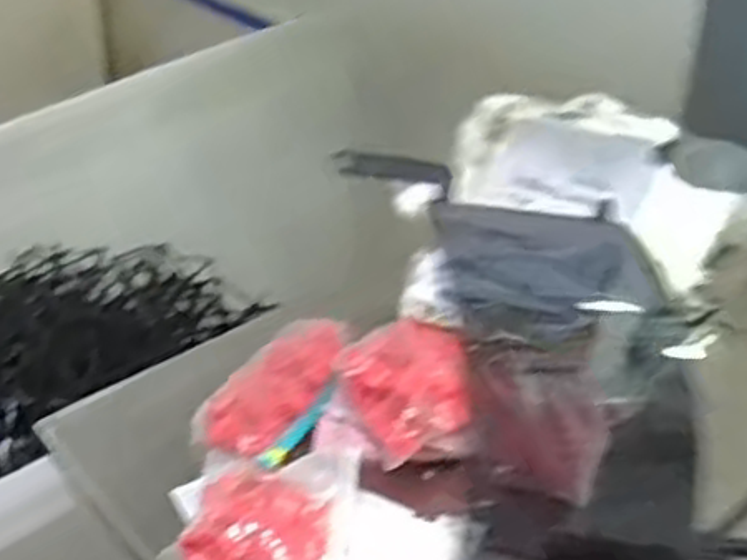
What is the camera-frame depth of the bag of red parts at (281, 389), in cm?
92.8
